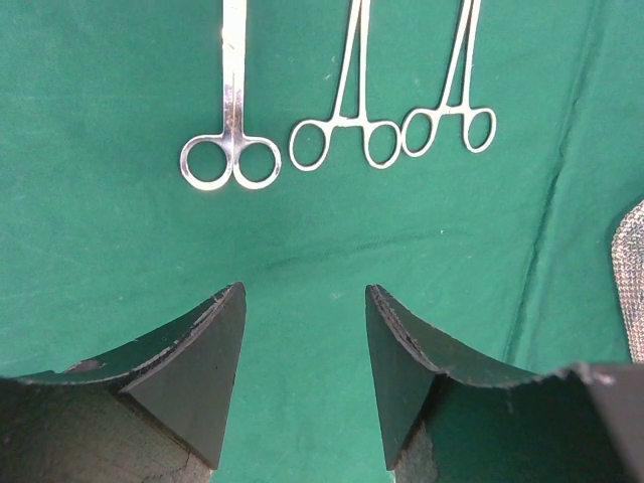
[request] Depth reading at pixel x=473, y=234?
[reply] 294 mm.
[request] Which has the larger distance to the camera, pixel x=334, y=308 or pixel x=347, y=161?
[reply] Pixel x=334, y=308.
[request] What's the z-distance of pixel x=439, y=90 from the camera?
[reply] 235 mm.
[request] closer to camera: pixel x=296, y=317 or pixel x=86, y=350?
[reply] Pixel x=86, y=350.
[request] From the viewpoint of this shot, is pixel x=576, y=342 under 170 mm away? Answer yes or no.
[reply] No.
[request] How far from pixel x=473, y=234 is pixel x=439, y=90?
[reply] 112 mm.
